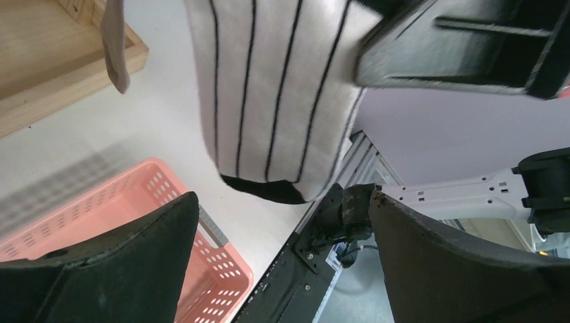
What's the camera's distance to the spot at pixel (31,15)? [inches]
15.8in.
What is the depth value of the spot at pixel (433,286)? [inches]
3.3in.
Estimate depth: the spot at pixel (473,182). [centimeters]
40.8cm.
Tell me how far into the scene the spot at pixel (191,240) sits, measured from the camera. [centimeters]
13.7cm.
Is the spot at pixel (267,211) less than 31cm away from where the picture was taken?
No.
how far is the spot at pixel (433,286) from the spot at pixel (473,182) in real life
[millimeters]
393mm.
